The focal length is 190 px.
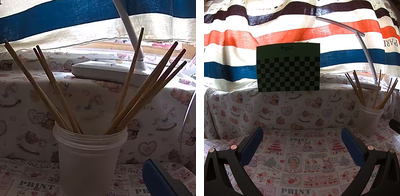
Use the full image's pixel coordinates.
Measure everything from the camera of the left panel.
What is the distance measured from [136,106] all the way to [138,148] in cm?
13.9

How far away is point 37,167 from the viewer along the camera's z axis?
11.30 inches

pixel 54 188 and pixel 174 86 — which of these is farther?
pixel 174 86

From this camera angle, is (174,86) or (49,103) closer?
(49,103)

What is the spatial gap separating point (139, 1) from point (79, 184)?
0.922 feet

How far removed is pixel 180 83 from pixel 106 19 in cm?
18.7

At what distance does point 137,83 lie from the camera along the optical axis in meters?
0.28

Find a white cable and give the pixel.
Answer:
(188,107)

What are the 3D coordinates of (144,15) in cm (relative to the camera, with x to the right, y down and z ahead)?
(7.6, -12.6, 26.4)

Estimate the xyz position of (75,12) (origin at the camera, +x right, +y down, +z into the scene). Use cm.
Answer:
(-3.9, -17.5, 35.1)

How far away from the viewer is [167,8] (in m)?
0.26

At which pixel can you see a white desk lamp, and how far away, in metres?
[104,70], 0.287 metres

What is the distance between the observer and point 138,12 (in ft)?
0.89

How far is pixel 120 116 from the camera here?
21.5 cm

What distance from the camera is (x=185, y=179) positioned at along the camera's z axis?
0.884ft

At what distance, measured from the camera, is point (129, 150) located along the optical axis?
31.7 cm

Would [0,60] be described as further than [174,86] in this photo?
Yes

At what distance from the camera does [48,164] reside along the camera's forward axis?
299mm

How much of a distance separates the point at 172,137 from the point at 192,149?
0.07 meters

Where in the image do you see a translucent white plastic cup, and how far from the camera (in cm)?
(88, 164), 21.0 cm
